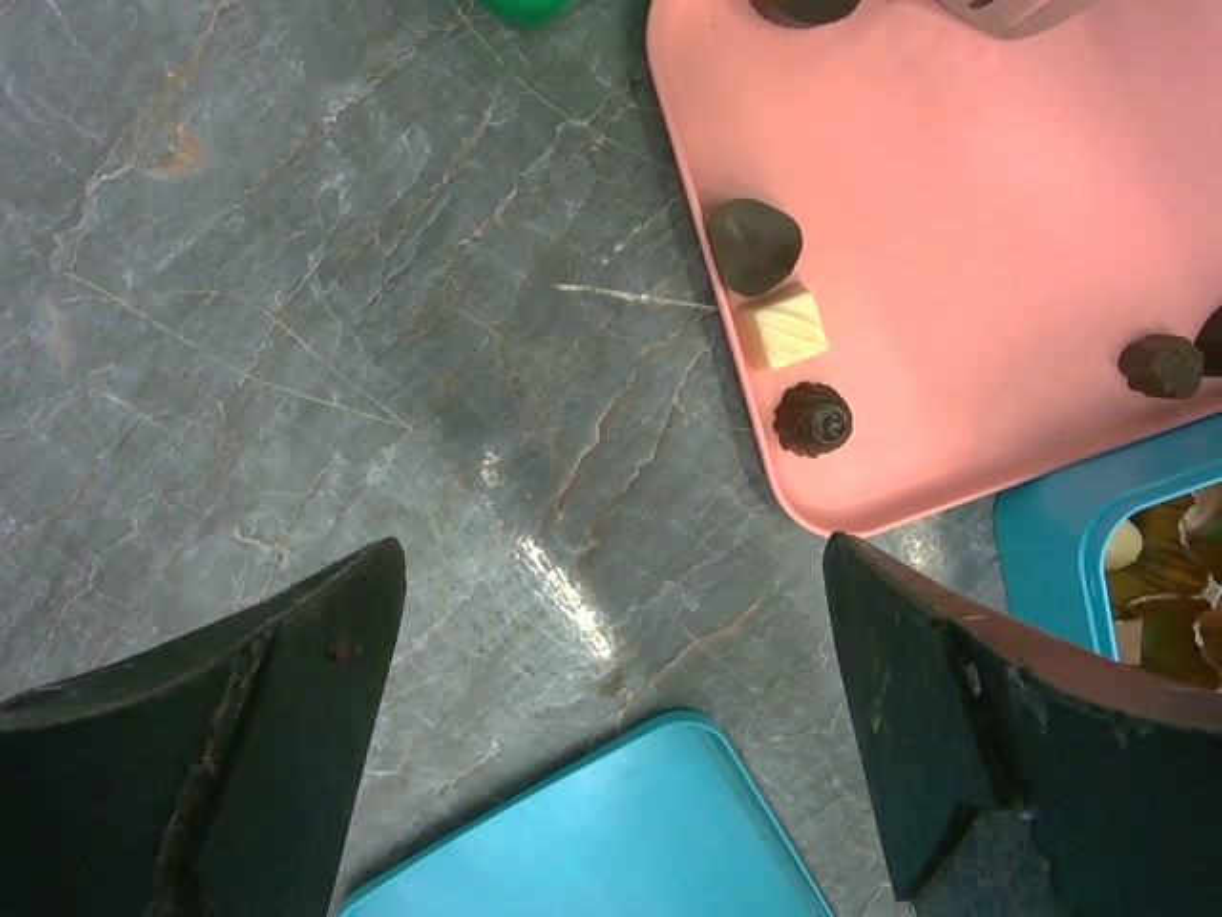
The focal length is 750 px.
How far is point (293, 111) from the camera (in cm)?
25.4
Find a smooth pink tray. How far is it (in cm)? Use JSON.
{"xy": [1003, 201], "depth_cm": 28.5}
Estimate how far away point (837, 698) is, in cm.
32.0
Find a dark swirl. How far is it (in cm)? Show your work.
Position in the image: (812, 421)
Opposite edges: (774, 419), (850, 419)
Size in the image = 850 − 774 = 76 px
Actual size ≈ 2.8 cm
Depth = focal length × actual size / size in the image = 750 × 2.8 / 76 = 27.6 cm
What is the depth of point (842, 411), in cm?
27.7
